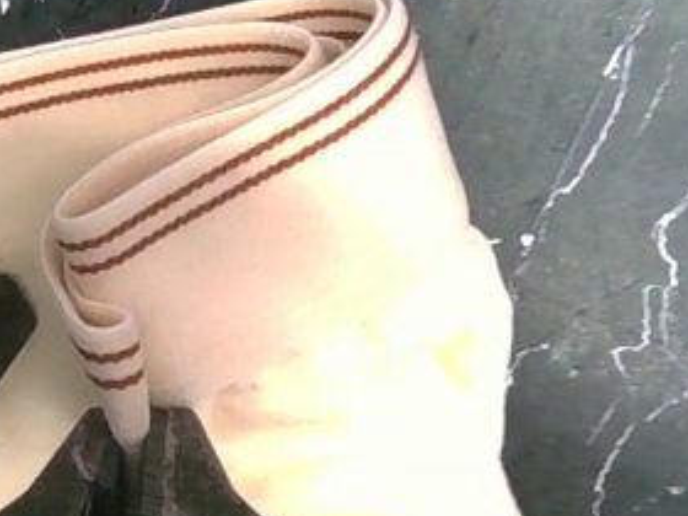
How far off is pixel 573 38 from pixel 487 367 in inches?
1.98

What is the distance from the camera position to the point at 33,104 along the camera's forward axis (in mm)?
151

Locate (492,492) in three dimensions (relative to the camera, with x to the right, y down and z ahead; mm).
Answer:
(23, 37, 170)

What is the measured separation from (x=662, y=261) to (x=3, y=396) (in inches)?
4.29

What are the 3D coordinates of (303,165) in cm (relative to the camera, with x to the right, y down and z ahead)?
(-0.6, -1.2, 13.9)

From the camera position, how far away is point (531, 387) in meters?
0.184

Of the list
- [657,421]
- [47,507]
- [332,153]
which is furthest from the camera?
[657,421]

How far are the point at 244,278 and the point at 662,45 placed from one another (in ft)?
0.236

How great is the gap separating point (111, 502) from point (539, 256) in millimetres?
83

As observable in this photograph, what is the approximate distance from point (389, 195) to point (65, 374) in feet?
0.200

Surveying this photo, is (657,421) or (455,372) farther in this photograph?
(657,421)

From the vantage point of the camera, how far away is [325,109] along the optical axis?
0.448 feet

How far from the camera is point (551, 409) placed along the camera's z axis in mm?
185

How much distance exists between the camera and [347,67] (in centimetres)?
13.7

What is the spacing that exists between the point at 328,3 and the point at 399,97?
2.1cm

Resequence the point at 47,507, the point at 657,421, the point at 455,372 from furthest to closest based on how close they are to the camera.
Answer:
the point at 657,421 → the point at 455,372 → the point at 47,507

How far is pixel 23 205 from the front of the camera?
0.156 m

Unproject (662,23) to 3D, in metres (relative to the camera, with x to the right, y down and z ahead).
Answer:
(0.045, -0.034, 0.165)

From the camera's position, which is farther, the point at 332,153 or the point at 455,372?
the point at 455,372

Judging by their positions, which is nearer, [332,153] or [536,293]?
[332,153]

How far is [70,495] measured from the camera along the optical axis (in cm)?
10.4

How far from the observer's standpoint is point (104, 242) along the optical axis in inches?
5.56

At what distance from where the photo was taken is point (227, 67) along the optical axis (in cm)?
15.2
